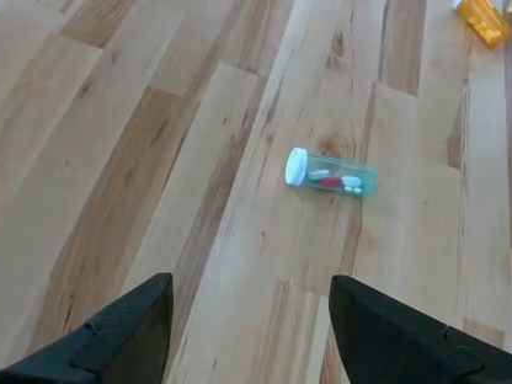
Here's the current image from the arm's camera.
Explaining to a person looking back at the camera: is the yellow bottle at (481, 22) on their right or left relative to the white cap at (298, 158)? -> left
If the gripper moved sideways into the white cap at (298, 158), which side of the gripper, left or right, would trail behind the contact, as the camera sees it? -> left
